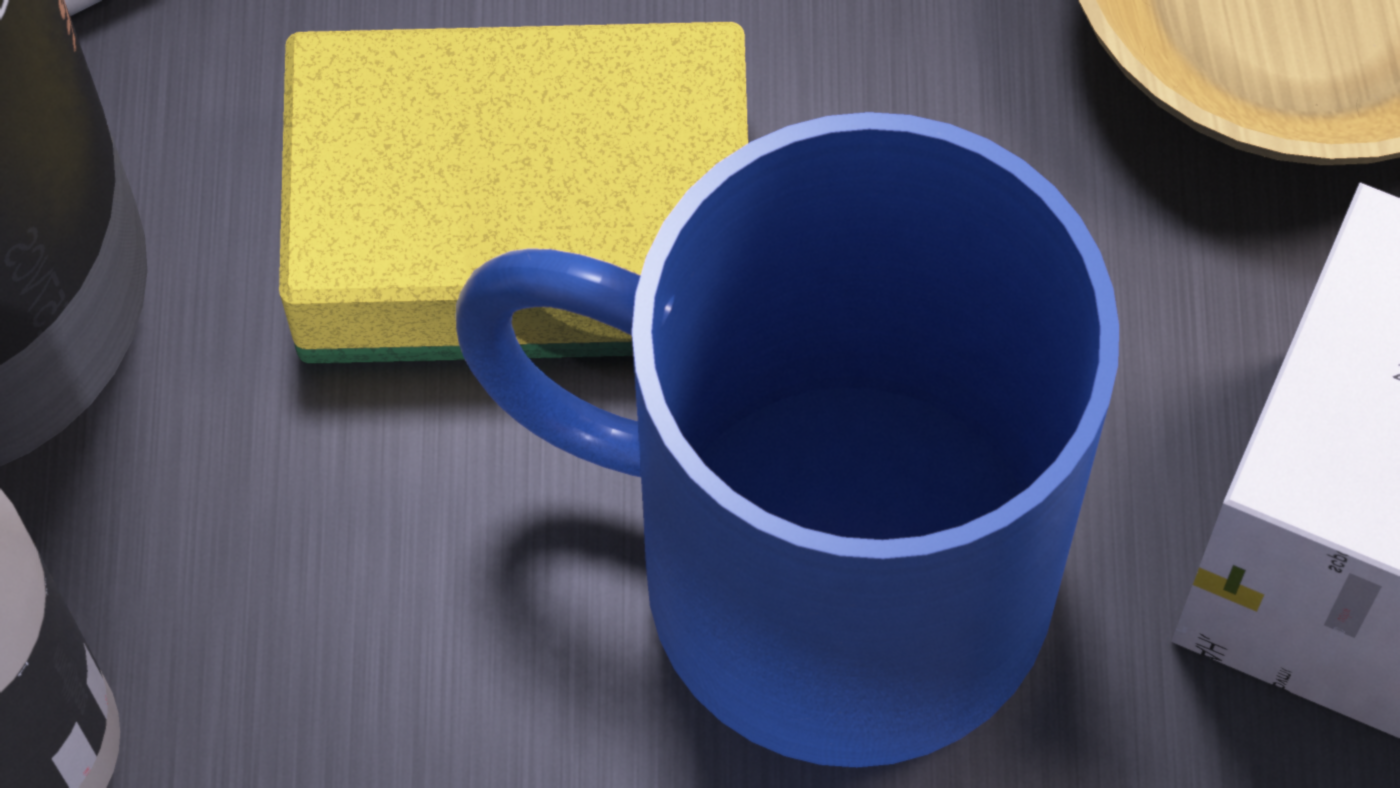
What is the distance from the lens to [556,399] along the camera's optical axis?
2.081 feet

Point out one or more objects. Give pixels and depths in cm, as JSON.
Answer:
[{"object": "sponge", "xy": [486, 170], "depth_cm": 65.9}]

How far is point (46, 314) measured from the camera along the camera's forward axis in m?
0.633

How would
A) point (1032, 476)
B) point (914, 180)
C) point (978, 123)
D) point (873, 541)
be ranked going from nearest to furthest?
1. point (873, 541)
2. point (914, 180)
3. point (1032, 476)
4. point (978, 123)

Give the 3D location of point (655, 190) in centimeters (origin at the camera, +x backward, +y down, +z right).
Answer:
(-65.7, -3.9, -0.8)

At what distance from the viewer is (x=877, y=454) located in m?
0.665

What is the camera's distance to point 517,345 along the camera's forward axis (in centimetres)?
62.1

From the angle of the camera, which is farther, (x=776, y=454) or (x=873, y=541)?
(x=776, y=454)

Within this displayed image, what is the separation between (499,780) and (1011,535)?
0.138m

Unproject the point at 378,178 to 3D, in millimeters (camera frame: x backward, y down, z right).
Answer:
(-658, -41, -61)

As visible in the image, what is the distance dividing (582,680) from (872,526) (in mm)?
63

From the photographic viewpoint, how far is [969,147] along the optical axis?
1.862 ft

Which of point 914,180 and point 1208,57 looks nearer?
point 914,180

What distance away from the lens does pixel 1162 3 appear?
70.2 centimetres

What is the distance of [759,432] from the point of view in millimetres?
667

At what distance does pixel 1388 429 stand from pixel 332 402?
20.7 cm

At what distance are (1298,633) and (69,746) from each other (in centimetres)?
22.1

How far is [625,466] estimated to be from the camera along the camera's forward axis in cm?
63.8
